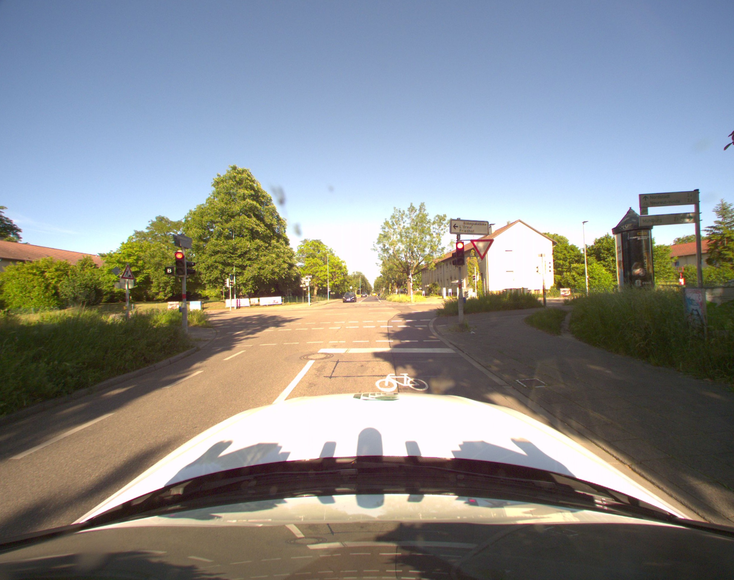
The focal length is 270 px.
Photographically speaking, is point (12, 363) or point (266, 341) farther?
point (266, 341)

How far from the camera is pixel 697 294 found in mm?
4959

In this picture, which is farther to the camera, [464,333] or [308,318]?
[308,318]

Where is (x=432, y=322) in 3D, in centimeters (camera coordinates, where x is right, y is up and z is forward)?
(266, -150, 1204)

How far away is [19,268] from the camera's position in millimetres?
30413

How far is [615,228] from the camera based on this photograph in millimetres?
16219

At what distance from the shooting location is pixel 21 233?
53.7 m

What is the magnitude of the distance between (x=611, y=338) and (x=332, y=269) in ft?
170

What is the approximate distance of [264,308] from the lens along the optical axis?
29674mm

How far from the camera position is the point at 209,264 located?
2847cm

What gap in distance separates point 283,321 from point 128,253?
30.3 m

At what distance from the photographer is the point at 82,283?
31.7m

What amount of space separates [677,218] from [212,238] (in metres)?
33.5

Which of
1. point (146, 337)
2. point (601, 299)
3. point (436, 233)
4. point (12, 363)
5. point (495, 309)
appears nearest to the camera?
point (12, 363)

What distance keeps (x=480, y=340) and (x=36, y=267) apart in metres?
47.4

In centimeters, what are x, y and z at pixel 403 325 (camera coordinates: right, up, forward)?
(132, -154, 1140)

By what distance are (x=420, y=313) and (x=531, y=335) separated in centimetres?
949

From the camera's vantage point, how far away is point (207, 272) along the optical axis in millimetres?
28941

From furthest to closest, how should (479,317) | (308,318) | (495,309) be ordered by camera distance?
1. (308,318)
2. (495,309)
3. (479,317)

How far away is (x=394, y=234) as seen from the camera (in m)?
39.7

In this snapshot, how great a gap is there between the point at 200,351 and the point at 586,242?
1524 inches

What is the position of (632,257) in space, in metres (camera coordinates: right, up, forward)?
(14.64, 1.73, 15.44)

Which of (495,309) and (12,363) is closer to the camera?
(12,363)
